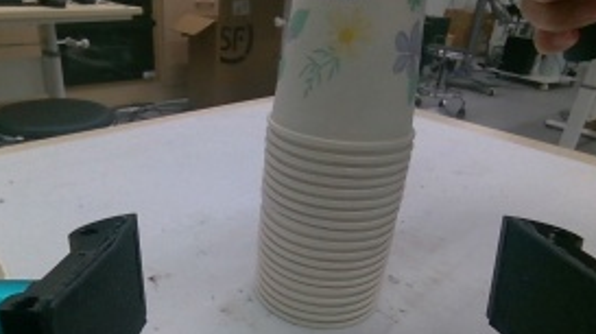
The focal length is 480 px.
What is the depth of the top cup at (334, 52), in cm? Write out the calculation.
True size ≈ 5.7 cm
Edges: (285, 46), (417, 63)
Size in the image = √((417 - 285)² + (63 - 46)²) = 133 px
Distance = focal length × true size / size in the image = 480 × 5.7 / 133 = 20.6 cm
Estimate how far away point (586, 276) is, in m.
0.063
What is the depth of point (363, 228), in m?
0.223
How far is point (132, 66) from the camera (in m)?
2.713
